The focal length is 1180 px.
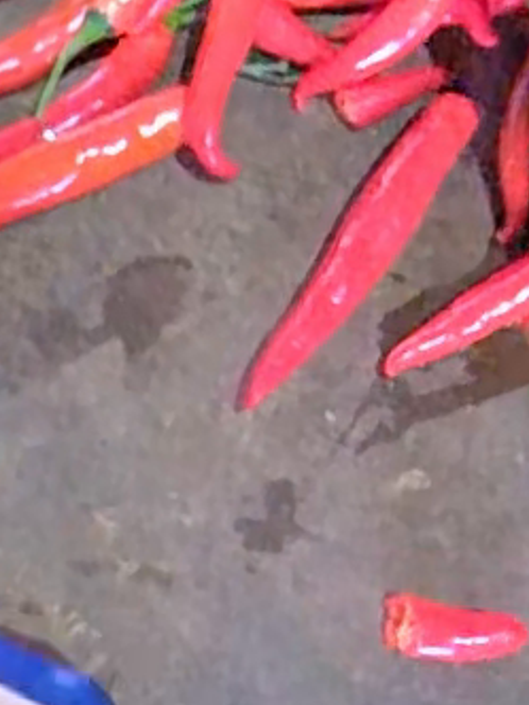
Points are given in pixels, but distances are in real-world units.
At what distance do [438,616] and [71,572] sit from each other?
0.380ft

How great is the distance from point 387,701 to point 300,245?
16.4 centimetres

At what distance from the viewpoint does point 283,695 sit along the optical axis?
0.352 metres

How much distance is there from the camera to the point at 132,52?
0.467 metres

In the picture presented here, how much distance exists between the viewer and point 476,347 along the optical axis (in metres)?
0.404

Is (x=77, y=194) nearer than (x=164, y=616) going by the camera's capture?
No

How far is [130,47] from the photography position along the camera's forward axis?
18.35 inches

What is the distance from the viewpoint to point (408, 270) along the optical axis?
1.390 feet

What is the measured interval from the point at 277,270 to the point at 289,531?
0.318ft

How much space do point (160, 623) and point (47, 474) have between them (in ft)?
0.207

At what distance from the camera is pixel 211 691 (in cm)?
35.5

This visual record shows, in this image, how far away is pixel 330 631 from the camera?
0.360m

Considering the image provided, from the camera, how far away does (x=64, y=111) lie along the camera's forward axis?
0.444 meters

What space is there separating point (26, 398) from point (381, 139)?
16.4 cm

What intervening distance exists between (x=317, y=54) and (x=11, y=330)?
0.159 meters

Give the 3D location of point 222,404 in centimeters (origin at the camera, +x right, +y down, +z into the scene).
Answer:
(-1.4, 1.7, 39.7)

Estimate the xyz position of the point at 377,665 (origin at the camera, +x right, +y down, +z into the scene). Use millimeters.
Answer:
(34, 94, 354)

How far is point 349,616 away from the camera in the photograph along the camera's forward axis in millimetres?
361

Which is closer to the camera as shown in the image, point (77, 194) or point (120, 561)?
point (120, 561)

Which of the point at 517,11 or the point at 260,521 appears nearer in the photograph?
the point at 260,521

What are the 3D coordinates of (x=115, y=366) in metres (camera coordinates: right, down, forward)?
(-0.050, 0.005, 0.408)
